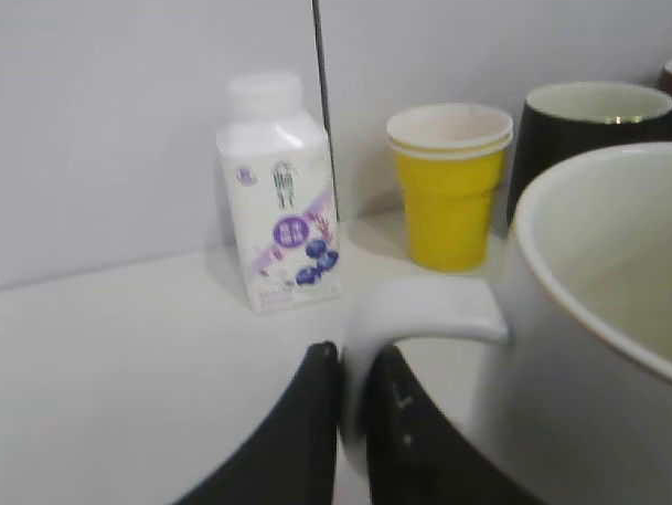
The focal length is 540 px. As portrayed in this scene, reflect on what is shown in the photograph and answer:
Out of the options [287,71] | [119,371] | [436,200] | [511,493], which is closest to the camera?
[511,493]

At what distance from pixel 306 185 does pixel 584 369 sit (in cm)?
21.1

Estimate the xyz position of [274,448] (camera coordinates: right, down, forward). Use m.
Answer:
(-0.009, 0.028, 0.079)

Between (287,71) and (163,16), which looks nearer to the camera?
(163,16)

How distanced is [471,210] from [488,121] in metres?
0.057

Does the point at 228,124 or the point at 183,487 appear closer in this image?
the point at 183,487

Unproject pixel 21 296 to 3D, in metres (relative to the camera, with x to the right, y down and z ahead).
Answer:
(-0.195, 0.027, 0.342)

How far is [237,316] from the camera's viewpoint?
30.6 cm

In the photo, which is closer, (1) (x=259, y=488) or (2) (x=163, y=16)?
(1) (x=259, y=488)

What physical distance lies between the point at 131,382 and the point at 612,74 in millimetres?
402

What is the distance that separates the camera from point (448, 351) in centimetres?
26.8

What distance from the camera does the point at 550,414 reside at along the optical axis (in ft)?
0.295

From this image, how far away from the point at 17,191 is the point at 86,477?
189 millimetres

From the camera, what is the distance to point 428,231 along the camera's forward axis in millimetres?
323

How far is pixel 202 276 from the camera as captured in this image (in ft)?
1.135

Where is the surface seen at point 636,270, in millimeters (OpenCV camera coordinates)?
(71, 4, 129)

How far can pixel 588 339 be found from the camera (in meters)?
0.078

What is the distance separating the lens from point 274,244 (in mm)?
288

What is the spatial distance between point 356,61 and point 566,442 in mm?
309

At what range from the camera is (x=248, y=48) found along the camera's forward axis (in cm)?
32.8

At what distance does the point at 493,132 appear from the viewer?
314mm

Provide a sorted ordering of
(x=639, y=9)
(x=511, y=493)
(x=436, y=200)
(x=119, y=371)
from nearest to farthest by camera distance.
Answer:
(x=511, y=493), (x=119, y=371), (x=436, y=200), (x=639, y=9)

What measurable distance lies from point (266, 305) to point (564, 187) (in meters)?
0.212
